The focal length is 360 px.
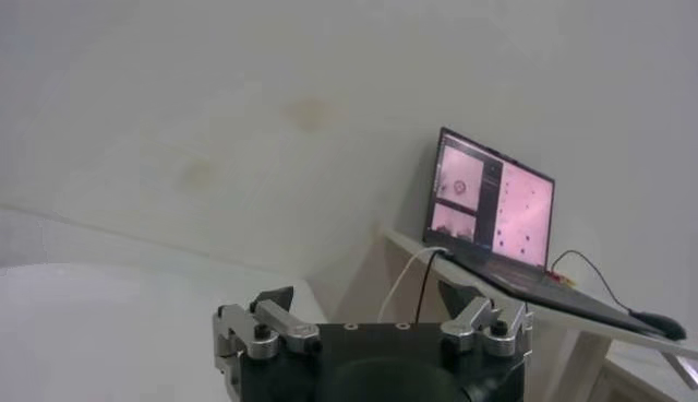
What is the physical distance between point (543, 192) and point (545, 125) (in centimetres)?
17.4

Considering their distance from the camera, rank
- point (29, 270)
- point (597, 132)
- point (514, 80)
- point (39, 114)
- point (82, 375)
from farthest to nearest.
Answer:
point (597, 132) > point (514, 80) > point (39, 114) > point (29, 270) > point (82, 375)

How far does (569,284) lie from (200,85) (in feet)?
3.007

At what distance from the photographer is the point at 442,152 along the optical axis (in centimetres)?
77.4

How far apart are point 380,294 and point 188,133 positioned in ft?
1.724

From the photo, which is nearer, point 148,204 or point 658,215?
point 148,204

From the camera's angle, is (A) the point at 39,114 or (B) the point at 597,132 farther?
(B) the point at 597,132

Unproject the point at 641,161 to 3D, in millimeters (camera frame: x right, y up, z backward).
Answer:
(864, 139, -1058)

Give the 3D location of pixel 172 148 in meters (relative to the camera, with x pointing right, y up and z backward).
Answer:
(-0.316, 0.105, -0.632)

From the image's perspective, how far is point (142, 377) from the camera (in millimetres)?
317

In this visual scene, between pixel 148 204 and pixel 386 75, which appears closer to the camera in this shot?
pixel 148 204

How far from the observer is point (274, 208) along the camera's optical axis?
71.5cm

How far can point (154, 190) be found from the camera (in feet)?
2.081

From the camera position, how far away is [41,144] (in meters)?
0.568

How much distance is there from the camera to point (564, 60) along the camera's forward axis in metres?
0.889

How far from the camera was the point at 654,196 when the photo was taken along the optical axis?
3.648 feet

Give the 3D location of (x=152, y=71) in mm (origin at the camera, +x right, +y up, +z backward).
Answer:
(-337, 229, -601)

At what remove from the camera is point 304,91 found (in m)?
0.691

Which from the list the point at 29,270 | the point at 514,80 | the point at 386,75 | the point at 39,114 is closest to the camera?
the point at 29,270

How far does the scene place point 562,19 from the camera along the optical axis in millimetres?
864

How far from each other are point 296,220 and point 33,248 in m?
0.408

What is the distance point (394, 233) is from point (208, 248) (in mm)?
376

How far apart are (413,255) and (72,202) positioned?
58.3 centimetres
